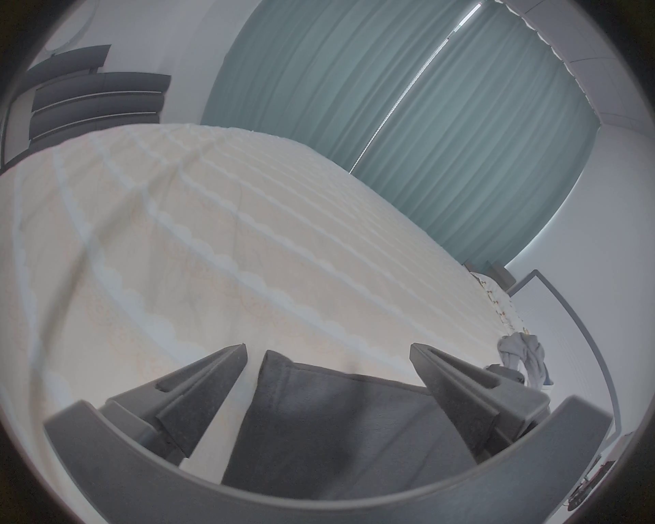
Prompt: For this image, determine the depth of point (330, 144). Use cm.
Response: 120.8

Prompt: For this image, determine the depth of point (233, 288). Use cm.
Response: 13.3

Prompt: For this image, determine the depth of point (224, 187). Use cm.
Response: 22.4

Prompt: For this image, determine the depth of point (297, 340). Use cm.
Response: 13.3

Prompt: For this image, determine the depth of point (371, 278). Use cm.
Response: 26.1

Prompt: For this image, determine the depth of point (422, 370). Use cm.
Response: 7.7

